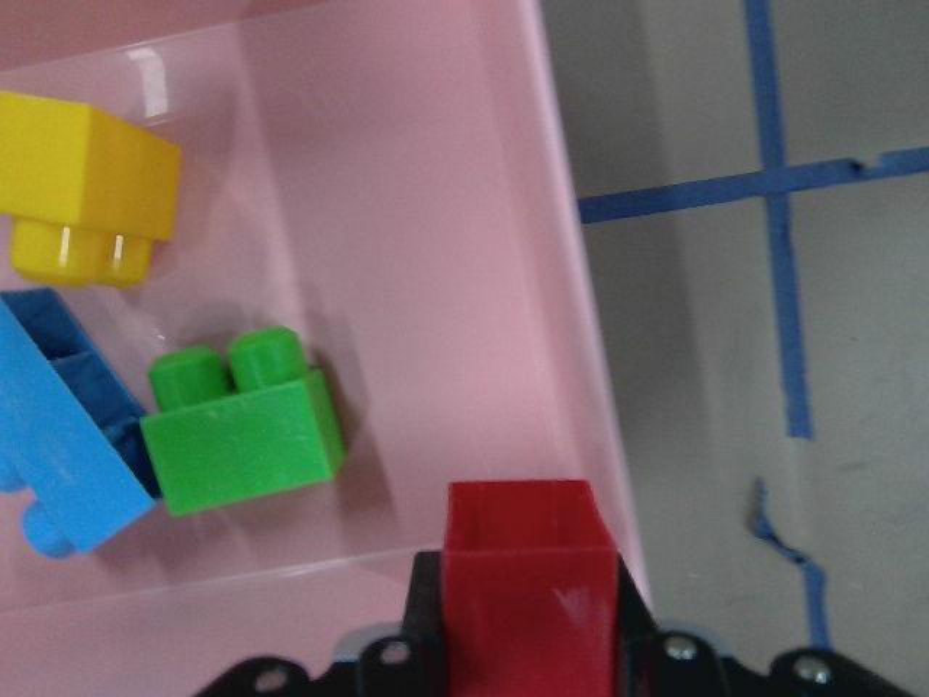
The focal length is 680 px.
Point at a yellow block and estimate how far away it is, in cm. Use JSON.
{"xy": [89, 180], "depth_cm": 21.9}
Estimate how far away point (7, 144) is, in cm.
21.6
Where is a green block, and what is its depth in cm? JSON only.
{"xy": [247, 431], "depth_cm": 25.0}
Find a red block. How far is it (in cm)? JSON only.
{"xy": [530, 572], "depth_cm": 12.2}
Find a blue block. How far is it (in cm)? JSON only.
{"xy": [66, 405], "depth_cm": 24.9}
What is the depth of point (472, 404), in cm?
27.7
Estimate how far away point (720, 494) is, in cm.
28.1
